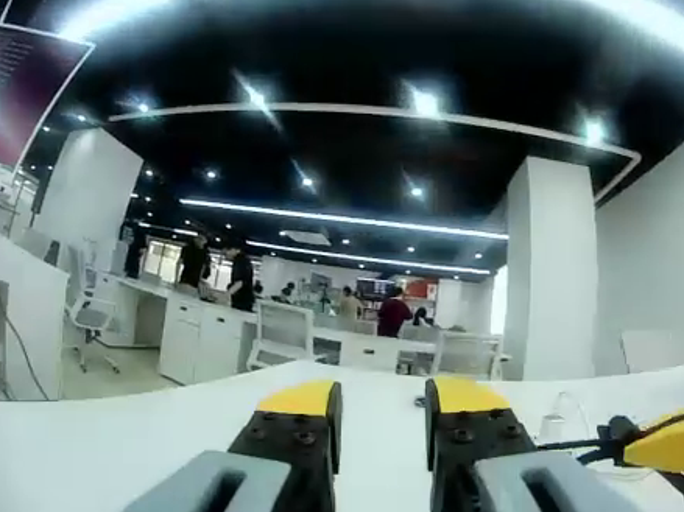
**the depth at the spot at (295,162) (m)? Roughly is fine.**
~4.0 metres

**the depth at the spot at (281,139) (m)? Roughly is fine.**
~3.6 metres

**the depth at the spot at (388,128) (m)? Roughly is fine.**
~3.1 metres

